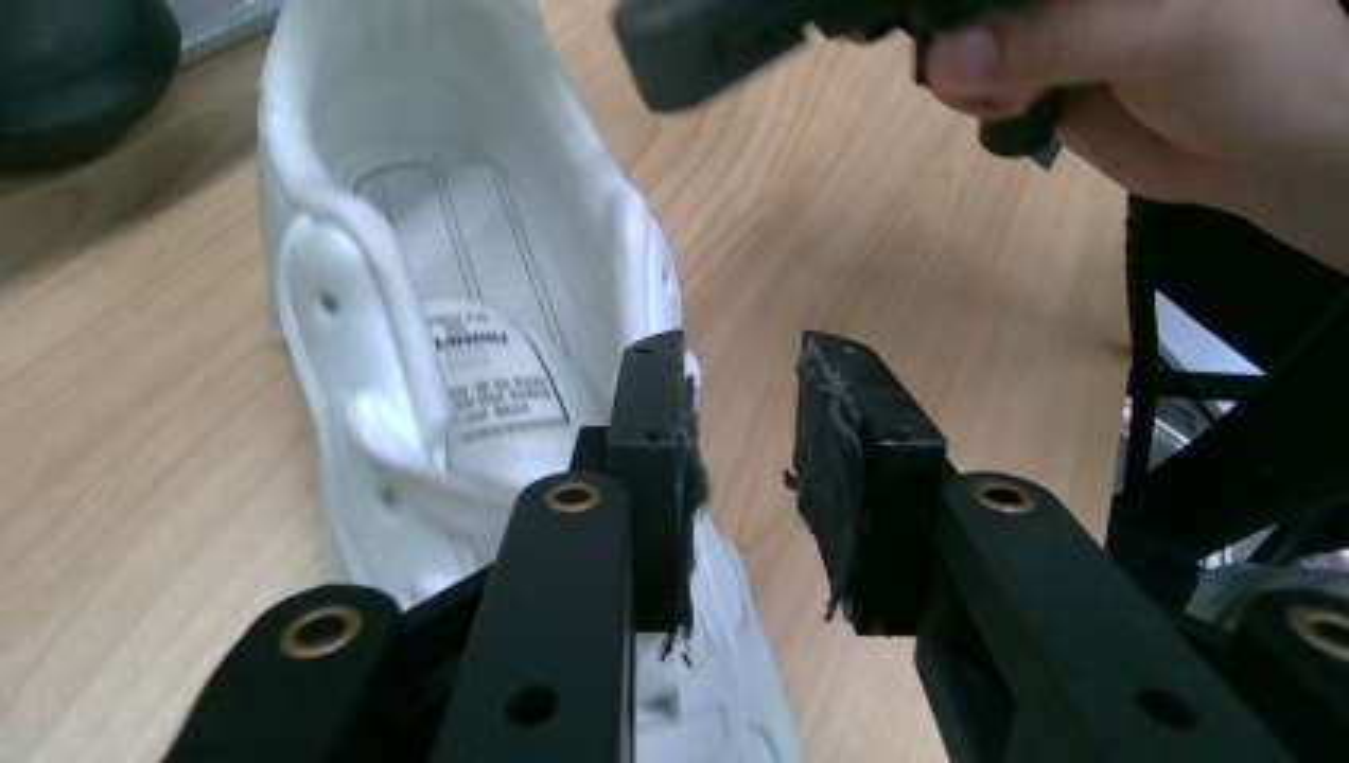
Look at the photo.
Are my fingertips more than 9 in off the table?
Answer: no
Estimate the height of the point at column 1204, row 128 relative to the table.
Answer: It's 4.7 in up.
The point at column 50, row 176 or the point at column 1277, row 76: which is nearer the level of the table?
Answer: It's the point at column 50, row 176.
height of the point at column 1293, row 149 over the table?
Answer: Its height is 5.0 in.
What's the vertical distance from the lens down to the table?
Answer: The camera is at 7.7 in.
